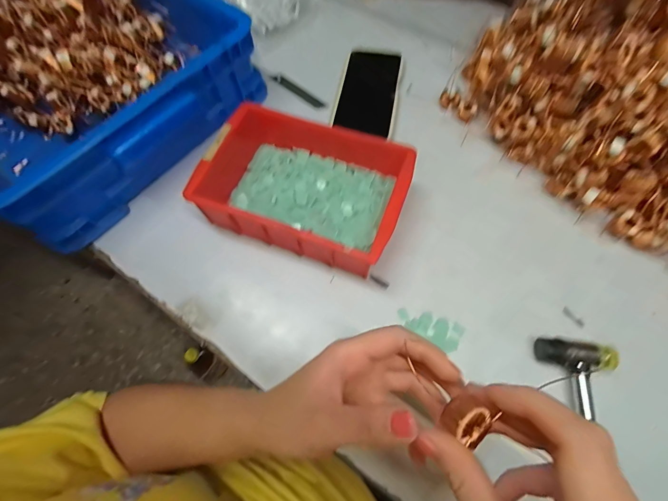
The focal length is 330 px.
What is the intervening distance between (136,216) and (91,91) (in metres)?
0.156

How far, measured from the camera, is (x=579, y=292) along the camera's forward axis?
1.071ft

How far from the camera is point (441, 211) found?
36.8 centimetres

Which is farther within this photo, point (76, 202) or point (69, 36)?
point (69, 36)

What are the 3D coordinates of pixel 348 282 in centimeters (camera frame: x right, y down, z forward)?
(1.5, 3.3, 33.7)

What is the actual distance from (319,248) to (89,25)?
0.403m

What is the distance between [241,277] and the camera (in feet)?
1.155

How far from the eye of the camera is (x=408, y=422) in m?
0.163

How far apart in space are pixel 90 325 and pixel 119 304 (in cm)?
9.8

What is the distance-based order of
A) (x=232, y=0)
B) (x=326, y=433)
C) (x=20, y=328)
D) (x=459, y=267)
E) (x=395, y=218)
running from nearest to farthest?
(x=326, y=433) < (x=395, y=218) < (x=459, y=267) < (x=232, y=0) < (x=20, y=328)

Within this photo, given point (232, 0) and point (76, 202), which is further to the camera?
point (232, 0)

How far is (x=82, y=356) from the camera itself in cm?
104.0

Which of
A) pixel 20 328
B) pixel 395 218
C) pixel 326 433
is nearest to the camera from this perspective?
pixel 326 433

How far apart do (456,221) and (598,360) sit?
0.177 metres

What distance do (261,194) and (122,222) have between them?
163 millimetres

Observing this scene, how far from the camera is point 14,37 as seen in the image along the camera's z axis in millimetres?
384

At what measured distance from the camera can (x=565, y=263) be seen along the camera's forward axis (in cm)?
34.0

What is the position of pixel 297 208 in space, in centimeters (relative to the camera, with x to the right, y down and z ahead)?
(-4.0, -4.6, 35.8)

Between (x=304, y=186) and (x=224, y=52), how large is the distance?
162 mm

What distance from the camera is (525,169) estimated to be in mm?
378

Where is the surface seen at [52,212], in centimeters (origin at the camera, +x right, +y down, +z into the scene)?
(-27.0, -3.6, 31.3)

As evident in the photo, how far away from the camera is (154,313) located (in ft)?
3.443

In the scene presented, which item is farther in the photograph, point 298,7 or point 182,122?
point 298,7
